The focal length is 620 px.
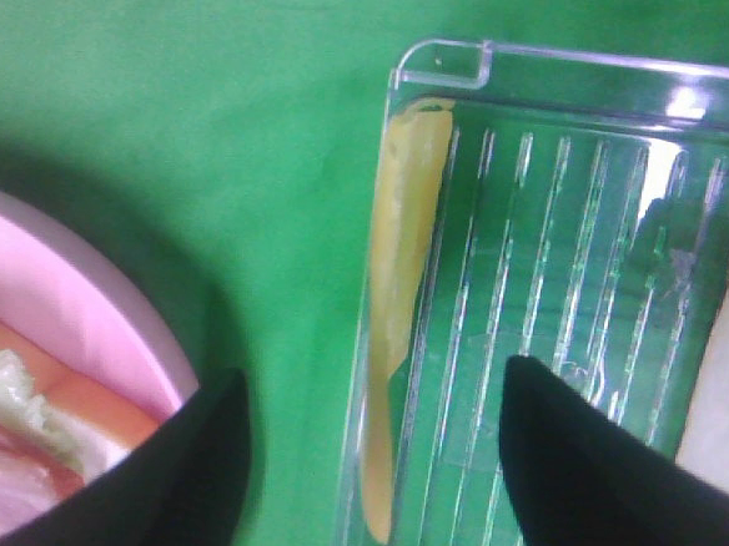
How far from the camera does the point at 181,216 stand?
205 mm

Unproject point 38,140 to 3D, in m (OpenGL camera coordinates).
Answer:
(-0.106, 0.043, -0.203)

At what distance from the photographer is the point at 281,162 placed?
197 millimetres

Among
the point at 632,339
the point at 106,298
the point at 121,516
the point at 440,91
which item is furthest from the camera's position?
the point at 632,339

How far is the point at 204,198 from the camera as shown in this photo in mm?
203

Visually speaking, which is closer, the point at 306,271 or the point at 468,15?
the point at 468,15

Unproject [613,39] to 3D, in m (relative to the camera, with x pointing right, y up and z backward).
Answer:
(0.071, 0.067, -0.177)

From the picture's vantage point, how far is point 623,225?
192 millimetres

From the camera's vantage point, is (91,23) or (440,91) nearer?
(440,91)

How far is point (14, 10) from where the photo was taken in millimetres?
191

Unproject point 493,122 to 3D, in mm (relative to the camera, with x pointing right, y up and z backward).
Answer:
(39, 46, -187)

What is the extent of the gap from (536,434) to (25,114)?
0.19 metres

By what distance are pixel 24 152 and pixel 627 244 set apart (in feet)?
0.64

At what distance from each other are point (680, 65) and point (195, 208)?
0.15 meters

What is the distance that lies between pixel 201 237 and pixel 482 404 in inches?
4.32

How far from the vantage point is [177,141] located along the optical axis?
19.8cm

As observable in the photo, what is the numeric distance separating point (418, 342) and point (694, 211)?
0.09 meters

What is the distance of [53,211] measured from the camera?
0.685 feet

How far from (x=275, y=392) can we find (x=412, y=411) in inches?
1.90

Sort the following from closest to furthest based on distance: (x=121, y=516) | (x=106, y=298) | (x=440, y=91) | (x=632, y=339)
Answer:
1. (x=121, y=516)
2. (x=440, y=91)
3. (x=106, y=298)
4. (x=632, y=339)

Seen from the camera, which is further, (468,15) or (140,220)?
(140,220)

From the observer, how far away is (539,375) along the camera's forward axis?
11.0 centimetres

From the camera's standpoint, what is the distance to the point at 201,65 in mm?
191
